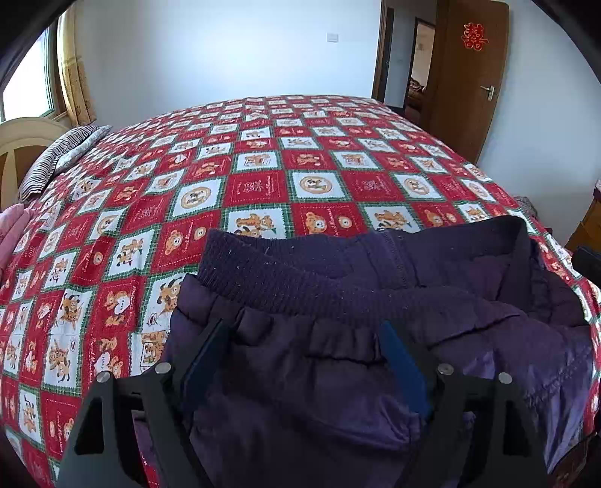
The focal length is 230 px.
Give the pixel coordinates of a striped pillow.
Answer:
[54,156]

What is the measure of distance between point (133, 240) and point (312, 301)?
0.299m

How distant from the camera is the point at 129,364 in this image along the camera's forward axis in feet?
0.546

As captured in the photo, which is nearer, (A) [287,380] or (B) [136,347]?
(A) [287,380]

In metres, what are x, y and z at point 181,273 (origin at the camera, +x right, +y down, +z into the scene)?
(-0.139, 0.017, 0.241)

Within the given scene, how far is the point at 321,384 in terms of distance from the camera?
0.108 m

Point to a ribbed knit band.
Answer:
(286, 278)

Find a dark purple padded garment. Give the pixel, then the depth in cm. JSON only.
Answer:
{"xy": [338, 360], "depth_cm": 12.0}

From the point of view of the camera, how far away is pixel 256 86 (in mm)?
1495

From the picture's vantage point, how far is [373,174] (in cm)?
38.8

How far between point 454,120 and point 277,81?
1.728 meters

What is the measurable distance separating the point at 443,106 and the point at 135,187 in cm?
266.4

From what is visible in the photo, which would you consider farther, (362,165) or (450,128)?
(450,128)

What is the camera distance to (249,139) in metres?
0.487

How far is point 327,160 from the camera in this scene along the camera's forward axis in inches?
16.25

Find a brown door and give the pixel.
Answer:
(470, 75)

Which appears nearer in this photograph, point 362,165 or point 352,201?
point 352,201

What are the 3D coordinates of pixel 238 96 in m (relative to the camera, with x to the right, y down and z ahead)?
(-0.530, -1.346, 1.524)

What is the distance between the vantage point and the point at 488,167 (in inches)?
57.92

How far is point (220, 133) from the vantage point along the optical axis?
0.537 m

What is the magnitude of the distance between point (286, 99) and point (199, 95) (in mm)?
1139
